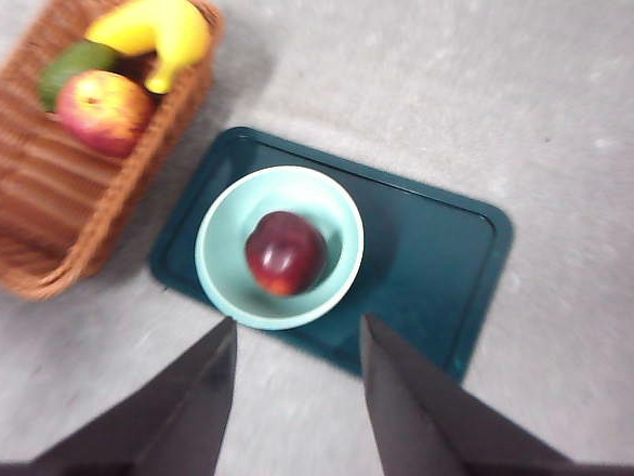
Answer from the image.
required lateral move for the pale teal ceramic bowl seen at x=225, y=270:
left
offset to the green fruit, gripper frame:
197 millimeters left / 39 millimeters up / 346 millimeters forward
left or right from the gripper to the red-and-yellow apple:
left
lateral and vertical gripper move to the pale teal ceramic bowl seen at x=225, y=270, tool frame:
54 millimeters left / 100 millimeters down
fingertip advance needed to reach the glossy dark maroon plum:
202 millimeters
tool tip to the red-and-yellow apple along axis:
301 millimeters
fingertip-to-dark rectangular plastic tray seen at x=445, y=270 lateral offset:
113 millimeters right
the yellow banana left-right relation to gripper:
left
